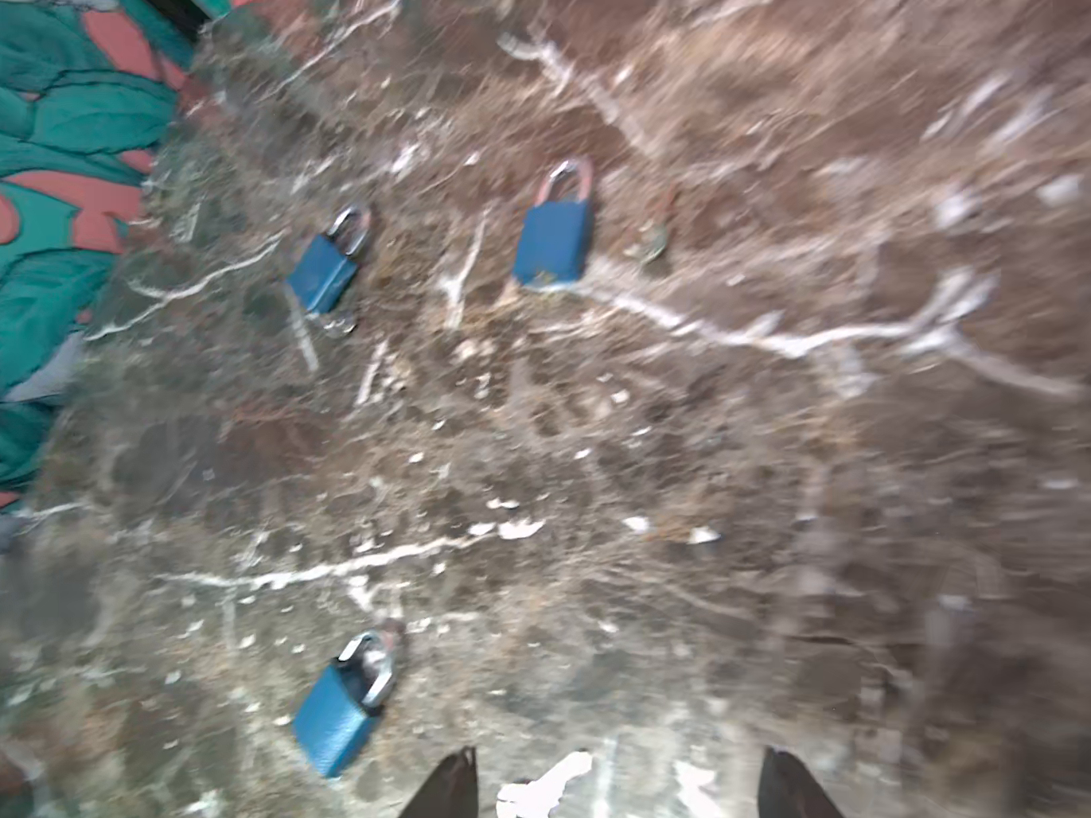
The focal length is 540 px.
Q: On a mirror-reversed display of this view, which side of the dark-looking padlock at (558, 224) would the blue padlock at (340, 711) show up on, right or left?
1) left 2) right
A: 2
Q: If this shot were printed on clear film and looked at from the back, would the blue padlock at (340, 711) appear on the right or left of the dark-looking padlock at (558, 224)?
1) right 2) left
A: 1
